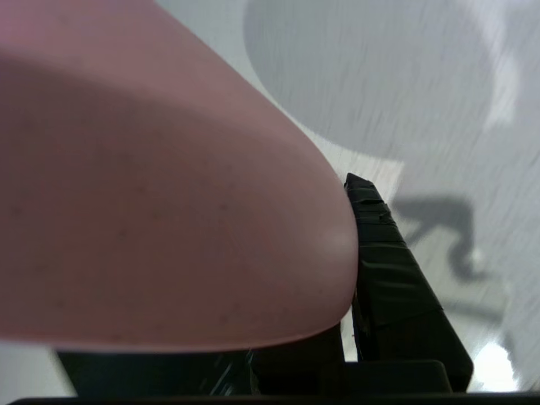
Question: Distance of the surface at (479, 144) from the lens, in cm? A rough figure will do. Tell me briefly.
Answer: Around 19 centimeters.

Question: Distance of the surface at (478, 198) from the lens, in cm? A rough figure will do. Tell me briefly.
Answer: Around 19 centimeters.

Question: Distance of the surface at (477, 84) from the lens, in cm? A rough figure will do. Tell me briefly.
Answer: Around 19 centimeters.

Question: Distance of the surface at (415, 239) from the lens, in cm? A rough figure will do. Tell me briefly.
Answer: Around 22 centimeters.

Question: Distance of the surface at (523, 235) from the lens, in cm? A rough figure will do. Tell me briefly.
Answer: Around 18 centimeters.

Question: Distance of the surface at (432, 120) from the lens, in cm? A rough figure will do. Tell me briefly.
Answer: Around 21 centimeters.

